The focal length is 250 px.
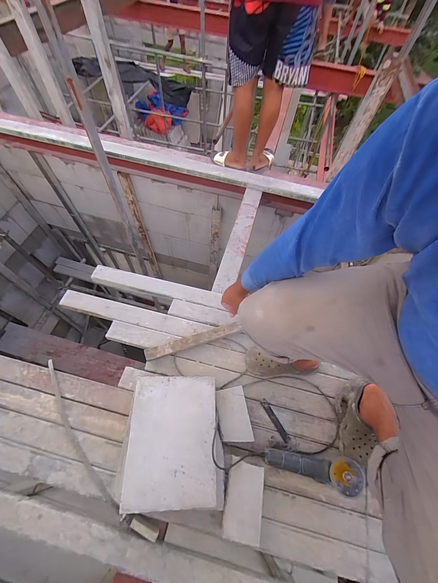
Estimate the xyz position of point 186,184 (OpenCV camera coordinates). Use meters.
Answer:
(-0.251, -0.820, 1.875)

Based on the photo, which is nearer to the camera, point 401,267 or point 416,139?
point 416,139

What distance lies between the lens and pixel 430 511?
17.43 inches

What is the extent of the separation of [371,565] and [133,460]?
2.494ft

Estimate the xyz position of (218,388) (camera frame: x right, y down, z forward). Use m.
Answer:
(-0.003, 0.362, 0.917)

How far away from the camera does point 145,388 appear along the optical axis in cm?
80.7

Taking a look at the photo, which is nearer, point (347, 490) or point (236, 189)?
point (347, 490)

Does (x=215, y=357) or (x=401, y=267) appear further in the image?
(x=215, y=357)

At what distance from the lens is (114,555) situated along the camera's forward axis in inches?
27.05

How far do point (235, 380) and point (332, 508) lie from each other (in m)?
0.488

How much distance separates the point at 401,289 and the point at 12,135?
8.341 ft

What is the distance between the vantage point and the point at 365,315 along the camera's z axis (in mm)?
495

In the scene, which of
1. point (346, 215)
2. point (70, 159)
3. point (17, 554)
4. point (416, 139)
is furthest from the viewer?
point (70, 159)

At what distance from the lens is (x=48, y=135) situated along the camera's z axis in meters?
1.730

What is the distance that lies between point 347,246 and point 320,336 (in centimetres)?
23.1

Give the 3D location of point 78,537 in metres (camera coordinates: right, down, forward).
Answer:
(-0.405, 0.713, 0.710)

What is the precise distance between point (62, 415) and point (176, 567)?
0.568 m

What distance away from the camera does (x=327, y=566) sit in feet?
2.343

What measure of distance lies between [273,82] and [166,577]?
6.440 ft

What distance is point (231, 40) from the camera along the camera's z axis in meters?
1.076

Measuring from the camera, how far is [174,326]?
1.040 metres

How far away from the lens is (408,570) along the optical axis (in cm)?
41.7

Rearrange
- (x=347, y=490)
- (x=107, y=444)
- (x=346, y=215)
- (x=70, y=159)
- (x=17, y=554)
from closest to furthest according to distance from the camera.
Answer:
(x=346, y=215), (x=347, y=490), (x=107, y=444), (x=17, y=554), (x=70, y=159)
